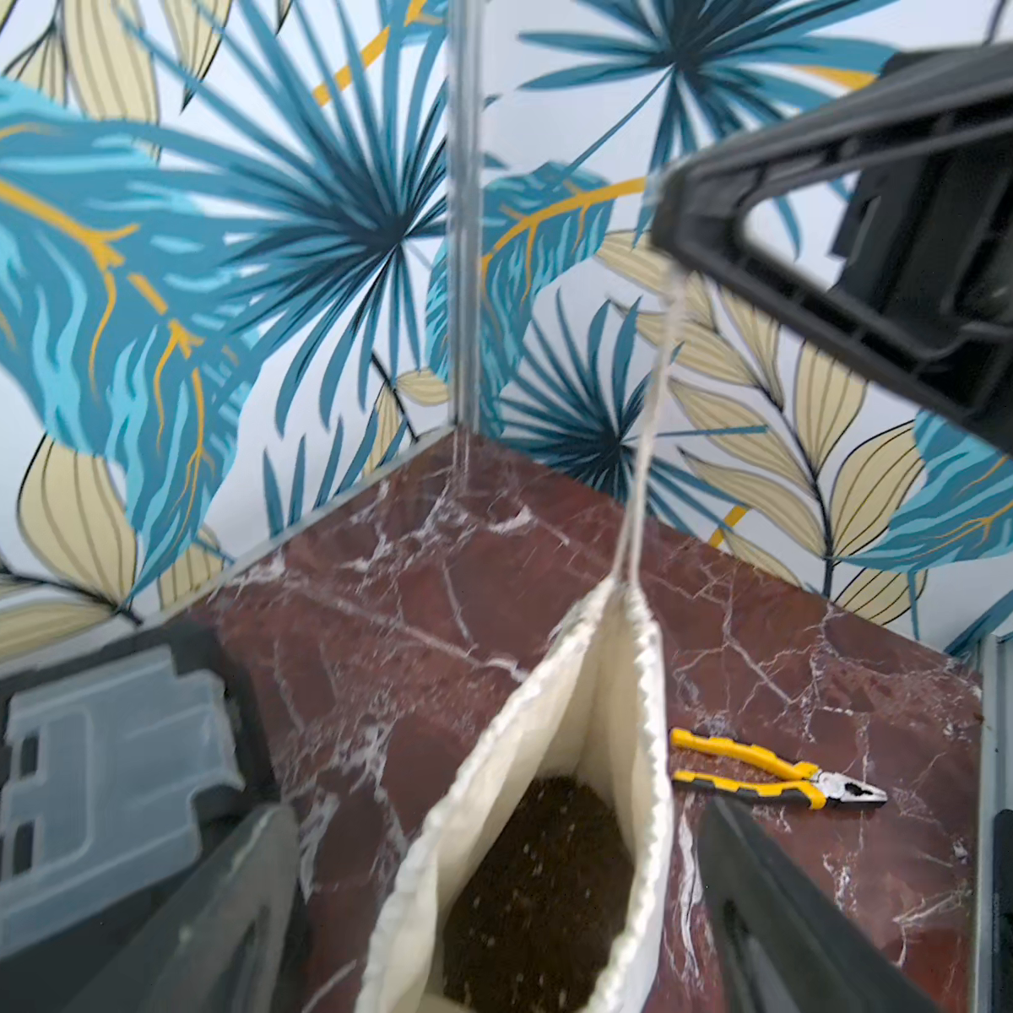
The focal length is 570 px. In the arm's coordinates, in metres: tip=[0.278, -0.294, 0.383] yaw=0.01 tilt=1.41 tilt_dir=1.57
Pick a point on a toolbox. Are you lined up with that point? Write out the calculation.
Toolbox: at (36, 849)
Going straight down, the gripper lands: below the image
Error right in the image ≈ -0.199 m
Error up in the image ≈ 0.077 m
Image right, in the arm's axes = (cos(yaw), sin(yaw)) = (cos(0.01), sin(0.01)) = (1.000, 0.010)
Image up, in the arm's axes = (-sin(yaw), cos(yaw)) = (-0.010, 1.000)
Move = error right × image right + error up × image up = -0.199 × (1.000, 0.010) + 0.077 × (-0.010, 1.000) = (-0.200, 0.075) m
Goal = tip + move = (0.278, -0.294) + (-0.200, 0.075) = (0.078, -0.219) m
Length of the move = √((-0.200)² + 0.075²) = 0.214 m
Lined up (within 0.02 m)? 0.214 ≥ 0.02, so no
